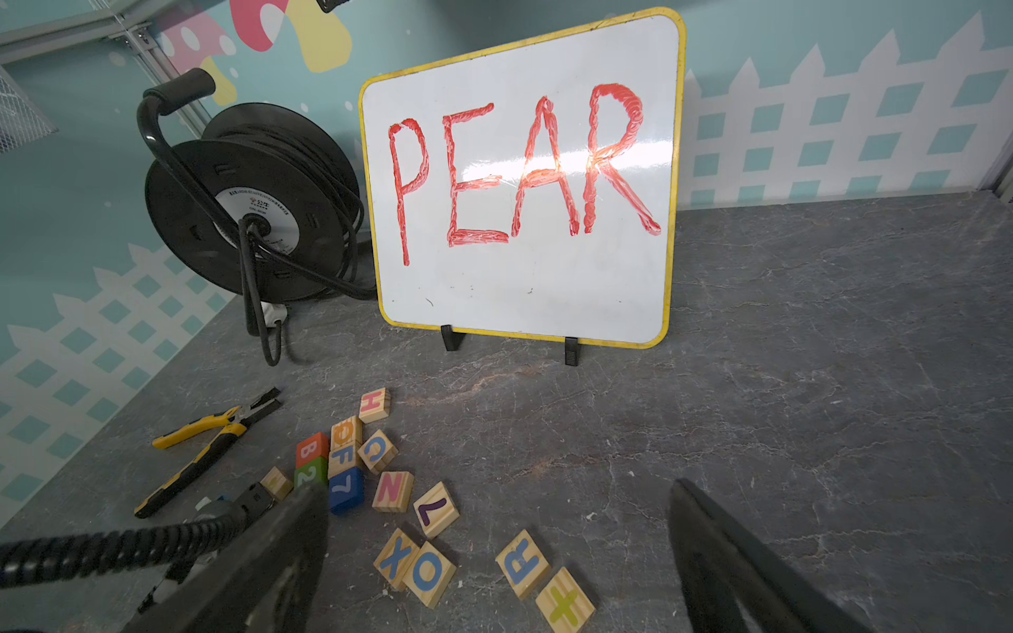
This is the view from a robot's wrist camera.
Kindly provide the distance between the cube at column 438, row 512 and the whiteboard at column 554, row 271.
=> ~9.5 inches.
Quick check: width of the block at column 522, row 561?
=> ~1.2 inches.
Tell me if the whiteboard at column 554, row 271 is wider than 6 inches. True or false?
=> True.
